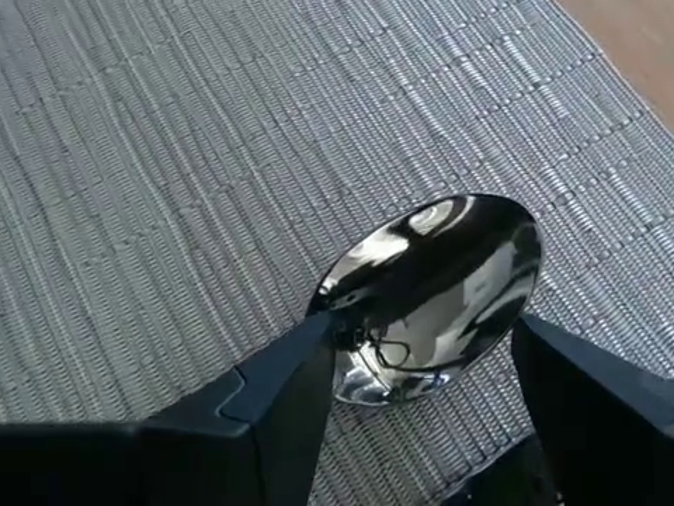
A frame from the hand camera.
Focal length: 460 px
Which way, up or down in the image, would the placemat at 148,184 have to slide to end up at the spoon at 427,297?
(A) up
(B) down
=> (B) down
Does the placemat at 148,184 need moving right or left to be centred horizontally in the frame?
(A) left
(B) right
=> (B) right
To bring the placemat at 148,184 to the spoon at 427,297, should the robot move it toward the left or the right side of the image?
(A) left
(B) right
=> (B) right
